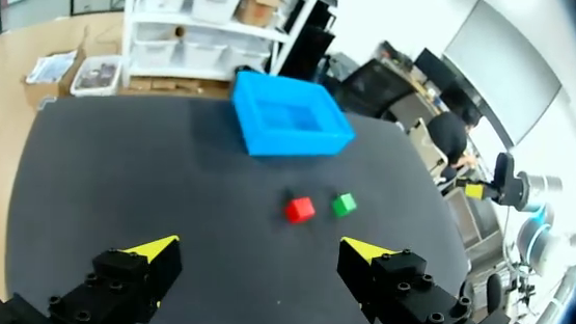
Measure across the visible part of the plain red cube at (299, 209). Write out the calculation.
Physical span ≈ 4.4 cm
Edge pixels: (287, 215), (313, 204)
Span in pixels = √((313 - 287)² + (215 - 204)²) = 28 px
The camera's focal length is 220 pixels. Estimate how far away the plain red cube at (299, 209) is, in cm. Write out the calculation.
Distance = focal length × physical span / span in pixels = 220 × 4.4 / 28 = 34.6 cm
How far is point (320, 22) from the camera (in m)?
1.532
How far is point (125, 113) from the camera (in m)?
0.330
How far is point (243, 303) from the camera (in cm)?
23.8
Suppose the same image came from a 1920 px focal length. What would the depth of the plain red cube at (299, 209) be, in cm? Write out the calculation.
Distance = focal length × physical span / span in pixels = 1920 × 4.4 / 28 = 301.7 cm
